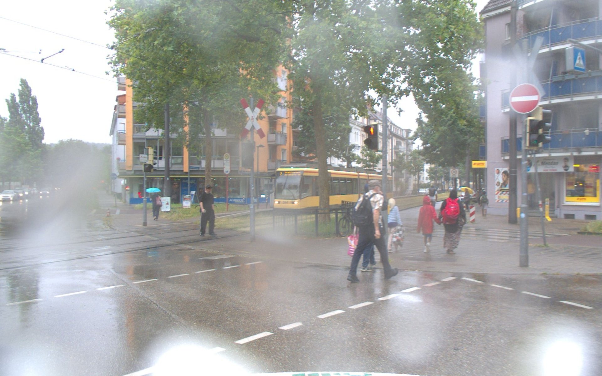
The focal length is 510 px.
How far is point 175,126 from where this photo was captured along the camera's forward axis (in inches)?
1423

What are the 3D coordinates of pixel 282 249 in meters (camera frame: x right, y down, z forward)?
(-0.67, 1.72, 14.21)

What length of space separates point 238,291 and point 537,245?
31.0 ft

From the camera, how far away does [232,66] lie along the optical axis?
16.2 metres

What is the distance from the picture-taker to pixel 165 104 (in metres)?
31.1

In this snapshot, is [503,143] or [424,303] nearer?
[503,143]

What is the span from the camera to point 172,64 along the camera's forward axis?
1687 cm

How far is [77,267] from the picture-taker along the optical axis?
107 feet

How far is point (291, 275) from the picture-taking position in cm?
963

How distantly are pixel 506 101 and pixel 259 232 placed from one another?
1112 cm

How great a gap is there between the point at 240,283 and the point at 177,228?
13.8m

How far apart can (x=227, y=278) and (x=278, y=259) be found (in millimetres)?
2714

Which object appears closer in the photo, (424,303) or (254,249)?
(424,303)

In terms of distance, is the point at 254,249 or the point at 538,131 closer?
the point at 254,249

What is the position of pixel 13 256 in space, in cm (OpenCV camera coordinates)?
(-753, 174, 1300)

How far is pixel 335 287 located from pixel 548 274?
4768 millimetres

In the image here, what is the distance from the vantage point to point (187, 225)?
24.6 metres

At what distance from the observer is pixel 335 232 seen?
1781cm

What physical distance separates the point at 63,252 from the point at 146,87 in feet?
37.4

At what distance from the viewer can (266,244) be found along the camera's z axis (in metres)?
15.8

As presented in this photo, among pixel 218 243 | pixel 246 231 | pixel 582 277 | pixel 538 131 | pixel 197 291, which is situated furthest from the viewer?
pixel 538 131

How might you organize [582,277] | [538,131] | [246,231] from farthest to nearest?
[538,131] > [246,231] > [582,277]

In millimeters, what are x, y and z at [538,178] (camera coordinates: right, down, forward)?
(14227, -365, 31009)
